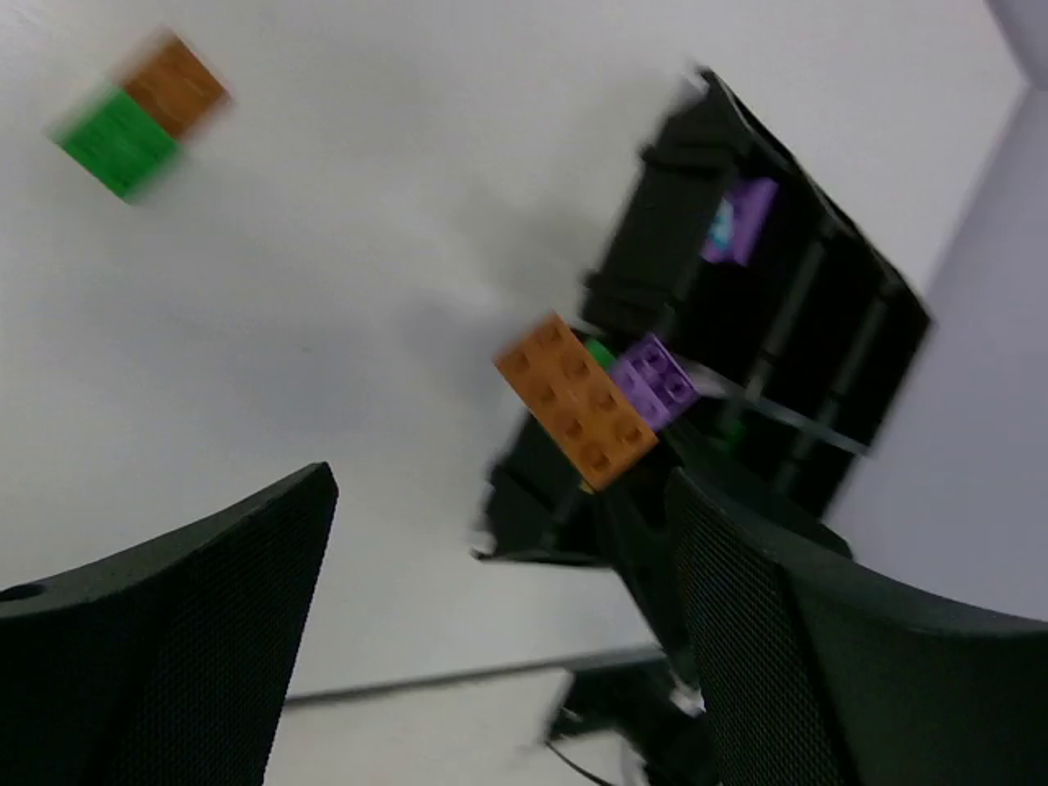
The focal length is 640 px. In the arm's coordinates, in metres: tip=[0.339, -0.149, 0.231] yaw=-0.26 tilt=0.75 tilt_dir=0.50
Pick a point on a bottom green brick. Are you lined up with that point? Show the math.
Bottom green brick: pixel (118, 143)
Spot straight below the gripper: (265, 290)
Error right in the image ≈ -0.052 m
Error up in the image ≈ 0.070 m
Image right, in the arm's axes = (cos(yaw), sin(yaw)) = (cos(-0.26), sin(-0.26)) = (0.966, -0.257)
Image up, in the arm's axes = (-sin(yaw), cos(yaw)) = (0.257, 0.966)
Move = error right * image right + error up * image up = -0.052 * (0.966, -0.257) + 0.070 * (0.257, 0.966) = (-0.032, 0.081) m
Goal = tip + move = (0.339, -0.149) + (-0.032, 0.081) = (0.307, -0.068) m
Length of the move = sqrt((-0.032)^2 + 0.081^2) = 0.087 m
Lined up (within 0.02 m)? 0.087 >= 0.02, so no
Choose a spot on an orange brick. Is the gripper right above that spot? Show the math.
Orange brick: pixel (565, 388)
Spot straight below the gripper: (265, 290)
Error right in the image ≈ 0.070 m
Error up in the image ≈ -0.015 m
Image right, in the arm's axes = (cos(yaw), sin(yaw)) = (cos(-0.26), sin(-0.26)) = (0.966, -0.257)
Image up, in the arm's axes = (-sin(yaw), cos(yaw)) = (0.257, 0.966)
Move = error right * image right + error up * image up = 0.070 * (0.966, -0.257) + (-0.015) * (0.257, 0.966) = (0.064, -0.032) m
Goal = tip + move = (0.339, -0.149) + (0.064, -0.032) = (0.403, -0.181) m
Length of the move = sqrt(0.064^2 + (-0.032)^2) = 0.072 m
Lined up (within 0.02 m)? 0.072 >= 0.02, so no
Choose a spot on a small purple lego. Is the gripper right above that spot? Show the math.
Small purple lego: pixel (652, 380)
Spot straight below the gripper: (265, 290)
Error right in the image ≈ 0.121 m
Error up in the image ≈ -0.025 m
Image right, in the arm's axes = (cos(yaw), sin(yaw)) = (cos(-0.26), sin(-0.26)) = (0.966, -0.257)
Image up, in the arm's axes = (-sin(yaw), cos(yaw)) = (0.257, 0.966)
Move = error right * image right + error up * image up = 0.121 * (0.966, -0.257) + (-0.025) * (0.257, 0.966) = (0.110, -0.055) m
Goal = tip + move = (0.339, -0.149) + (0.110, -0.055) = (0.449, -0.204) m
Length of the move = sqrt(0.110^2 + (-0.055)^2) = 0.123 m
Lined up (within 0.02 m)? 0.123 >= 0.02, so no
